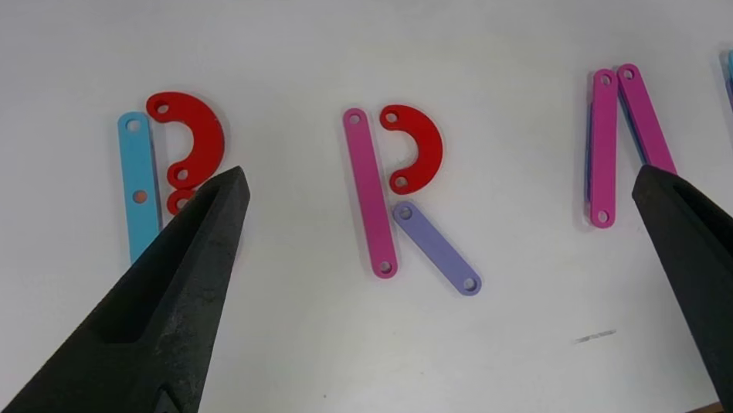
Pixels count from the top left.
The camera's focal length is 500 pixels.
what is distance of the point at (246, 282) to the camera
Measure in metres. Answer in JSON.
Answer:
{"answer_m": 0.360}
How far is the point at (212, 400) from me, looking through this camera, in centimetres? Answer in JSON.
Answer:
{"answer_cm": 34.7}
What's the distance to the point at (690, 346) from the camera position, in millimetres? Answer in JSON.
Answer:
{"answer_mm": 371}
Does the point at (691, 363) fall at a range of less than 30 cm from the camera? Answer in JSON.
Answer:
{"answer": false}
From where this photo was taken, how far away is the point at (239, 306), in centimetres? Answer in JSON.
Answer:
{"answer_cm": 35.8}
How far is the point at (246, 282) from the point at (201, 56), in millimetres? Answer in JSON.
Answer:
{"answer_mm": 173}
